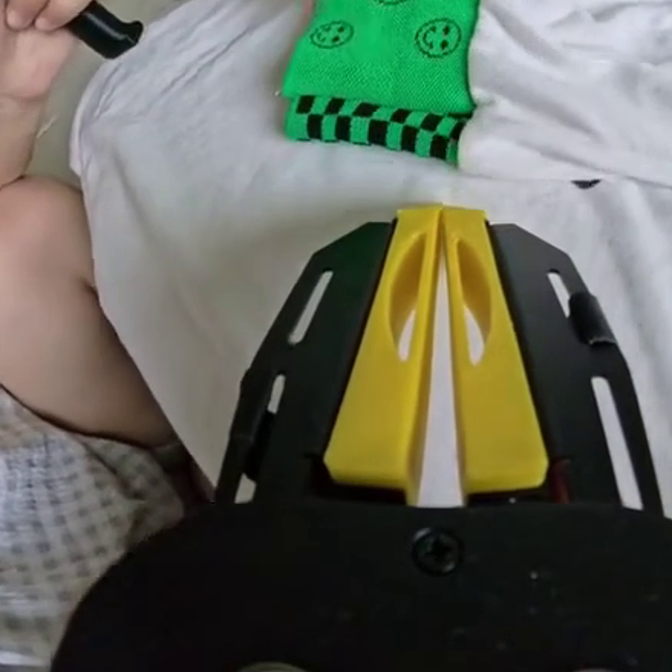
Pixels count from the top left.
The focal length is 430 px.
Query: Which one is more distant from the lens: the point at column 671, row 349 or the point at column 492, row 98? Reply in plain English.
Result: That would be the point at column 492, row 98.
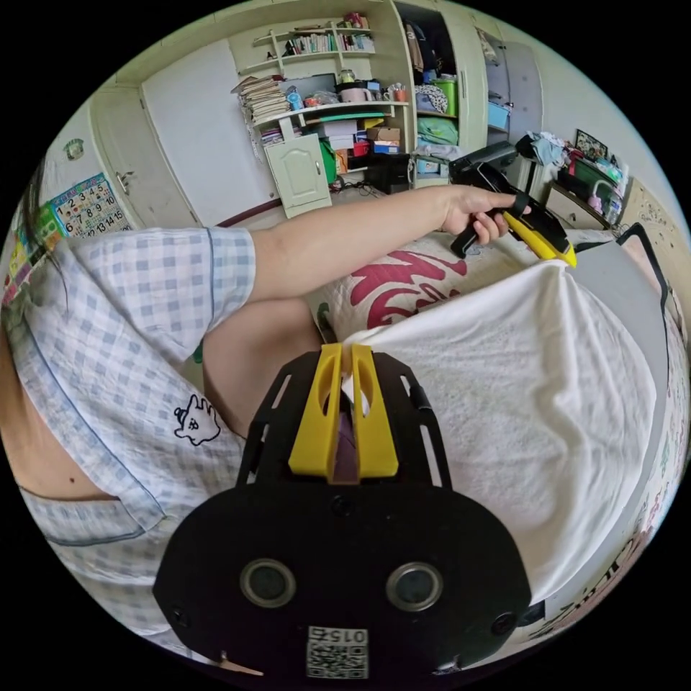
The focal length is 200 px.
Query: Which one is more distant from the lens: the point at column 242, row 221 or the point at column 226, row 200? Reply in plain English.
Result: That would be the point at column 242, row 221.
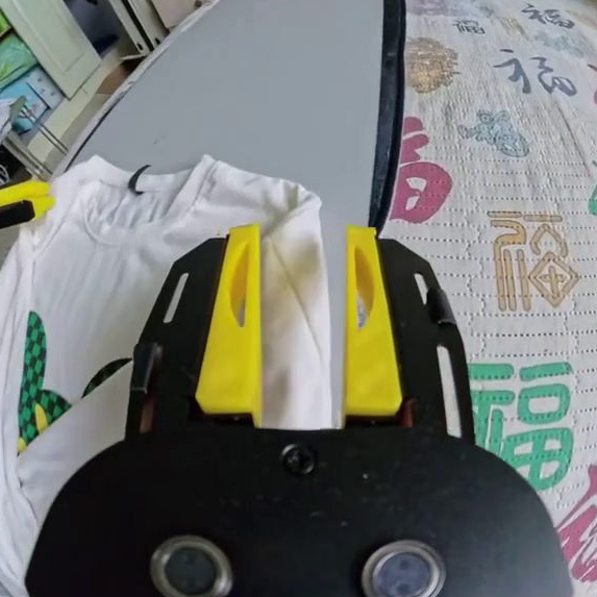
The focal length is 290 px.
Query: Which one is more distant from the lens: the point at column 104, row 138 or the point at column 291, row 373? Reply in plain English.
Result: That would be the point at column 104, row 138.
